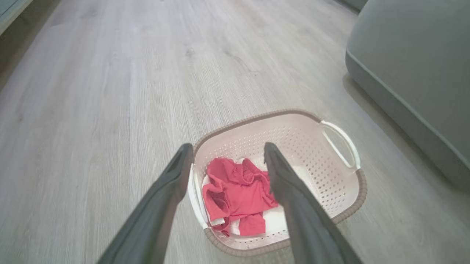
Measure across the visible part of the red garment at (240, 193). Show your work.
True size ≈ 15.9 cm
Edge pixels: (240, 164), (240, 234)
Size in pixels = 234 - 164 = 70 px
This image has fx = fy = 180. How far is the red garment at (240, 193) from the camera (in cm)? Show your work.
Distance from the camera = focal length · true size / size in pixels = 180 · 15.9 / 70 = 40.9 cm
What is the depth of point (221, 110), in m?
0.626
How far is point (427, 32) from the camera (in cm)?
35.5
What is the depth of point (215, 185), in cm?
36.6
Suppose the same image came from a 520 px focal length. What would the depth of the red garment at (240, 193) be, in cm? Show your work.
Distance from the camera = focal length · true size / size in pixels = 520 · 15.9 / 70 = 118.1 cm
